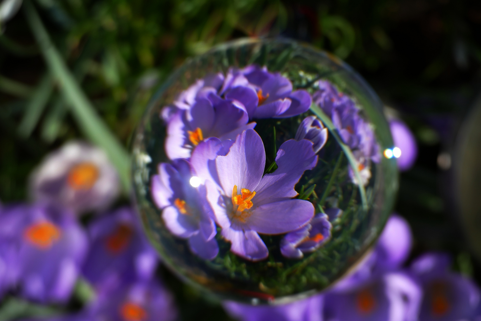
[INFO] the blade of grass at column 344, row 149 z-depth: 240 millimetres
[INFO] Euclidean the blade of grass at column 344, row 149–the crocus petal at column 281, row 216: 46 millimetres
[INFO] d(the purple crocus flower at column 254, row 190, the spot at column 246, row 242): 24 millimetres
